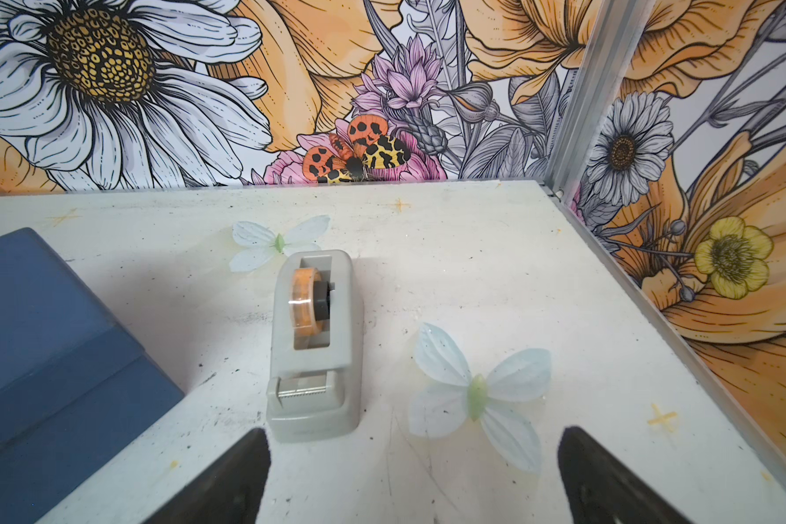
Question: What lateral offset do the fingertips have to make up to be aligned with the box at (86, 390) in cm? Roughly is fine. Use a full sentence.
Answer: The TCP must translate sideways to align with the box, by 16 centimeters left.

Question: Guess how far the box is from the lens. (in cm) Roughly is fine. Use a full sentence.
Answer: The distance between the lens and the box is 15 centimeters.

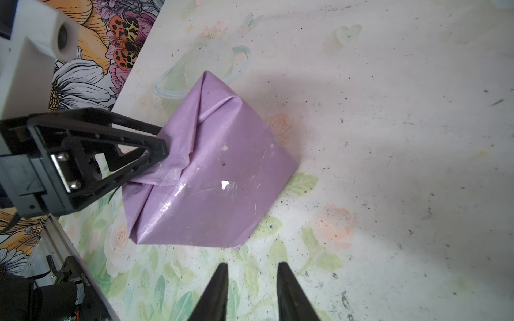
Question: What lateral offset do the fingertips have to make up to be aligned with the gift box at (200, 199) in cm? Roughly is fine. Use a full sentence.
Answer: The TCP must translate sideways to align with the gift box, by 4 centimeters left.

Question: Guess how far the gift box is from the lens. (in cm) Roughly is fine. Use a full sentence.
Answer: The distance between the lens and the gift box is 16 centimeters.

